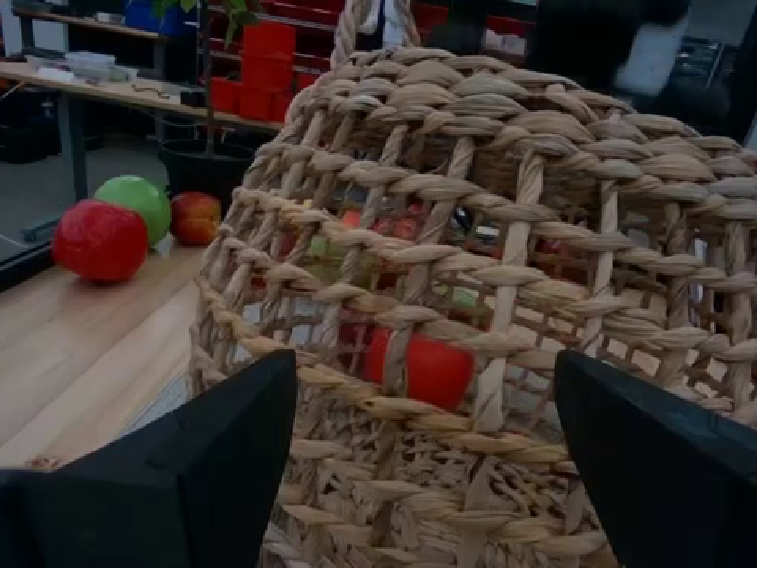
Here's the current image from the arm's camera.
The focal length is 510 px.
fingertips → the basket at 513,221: 57 mm
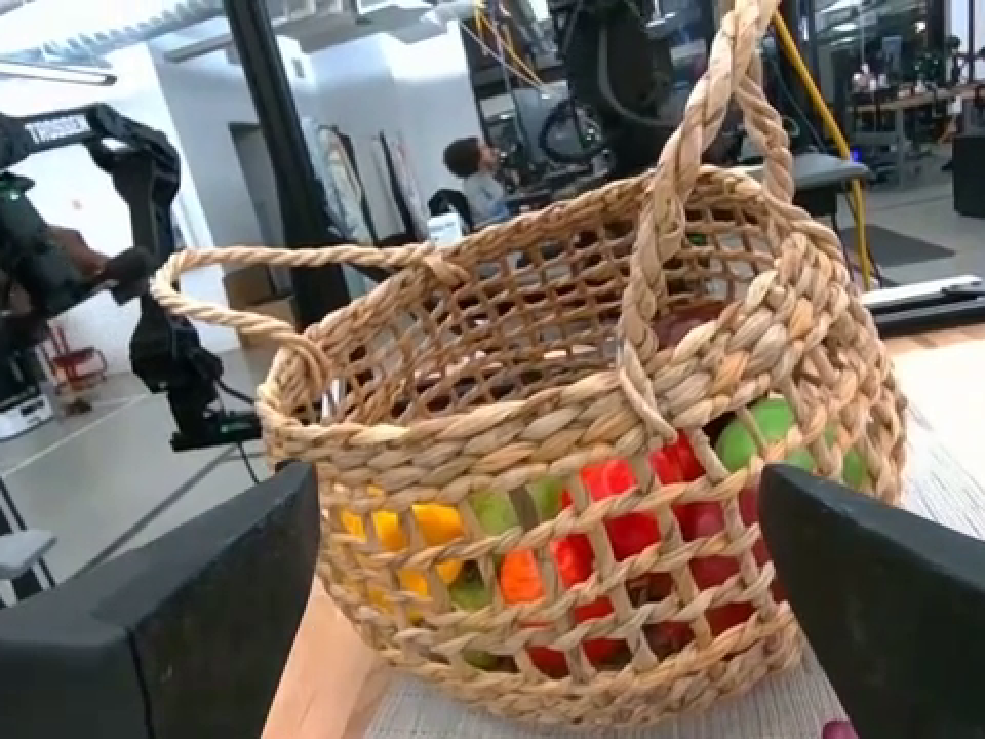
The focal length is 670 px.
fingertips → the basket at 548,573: 100 mm
